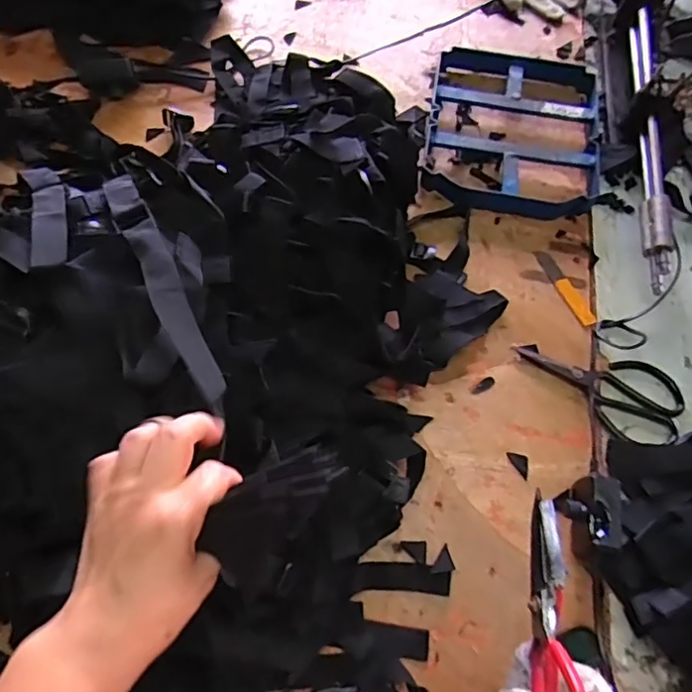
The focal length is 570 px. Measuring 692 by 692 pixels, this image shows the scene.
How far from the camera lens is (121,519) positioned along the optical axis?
30.7 centimetres

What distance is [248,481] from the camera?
0.476 m

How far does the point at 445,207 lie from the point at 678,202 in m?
0.288

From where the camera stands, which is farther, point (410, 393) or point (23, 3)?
point (23, 3)

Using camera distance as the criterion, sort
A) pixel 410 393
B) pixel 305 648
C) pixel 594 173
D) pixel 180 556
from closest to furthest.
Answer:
pixel 180 556, pixel 305 648, pixel 410 393, pixel 594 173

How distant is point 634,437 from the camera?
1.966ft

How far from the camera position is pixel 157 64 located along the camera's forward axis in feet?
2.571

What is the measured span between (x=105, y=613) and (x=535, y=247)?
60.0 centimetres

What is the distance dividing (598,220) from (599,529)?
0.386 metres

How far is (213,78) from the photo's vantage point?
78.5cm

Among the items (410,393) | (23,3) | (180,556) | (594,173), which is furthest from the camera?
(23,3)

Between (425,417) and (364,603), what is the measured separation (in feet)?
0.636

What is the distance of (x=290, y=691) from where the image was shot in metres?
0.504

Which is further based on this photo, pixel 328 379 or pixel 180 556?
pixel 328 379

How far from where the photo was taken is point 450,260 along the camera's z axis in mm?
677

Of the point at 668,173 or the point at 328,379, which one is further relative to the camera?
the point at 668,173

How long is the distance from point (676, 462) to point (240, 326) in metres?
0.450

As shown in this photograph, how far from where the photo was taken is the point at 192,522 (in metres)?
0.311

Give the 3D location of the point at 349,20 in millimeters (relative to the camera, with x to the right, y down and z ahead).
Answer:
(5, -487, 856)

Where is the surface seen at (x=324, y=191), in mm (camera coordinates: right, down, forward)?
(-21, -151, 562)

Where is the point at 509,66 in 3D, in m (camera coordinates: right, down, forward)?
(0.222, -0.380, 0.780)

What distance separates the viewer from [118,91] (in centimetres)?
77.1

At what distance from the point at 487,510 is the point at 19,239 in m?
0.491
